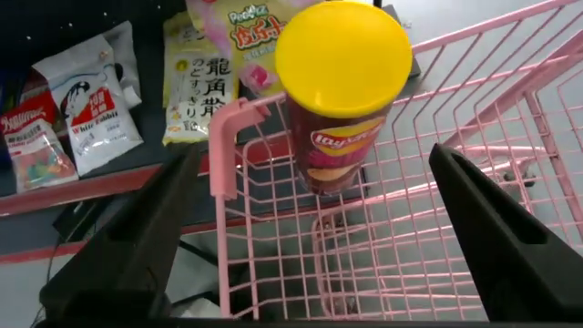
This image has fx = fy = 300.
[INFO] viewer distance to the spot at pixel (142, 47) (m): 0.574
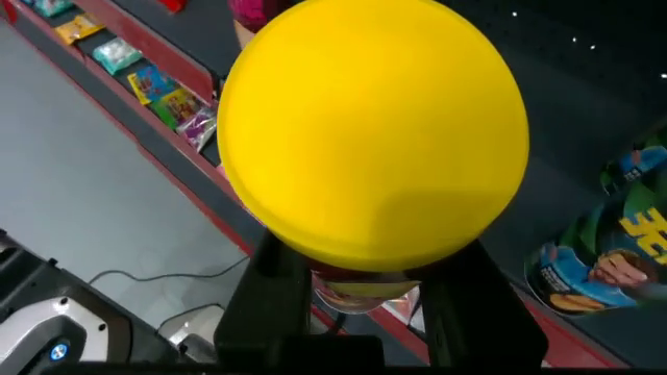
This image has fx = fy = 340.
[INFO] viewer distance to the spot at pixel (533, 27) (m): 0.423
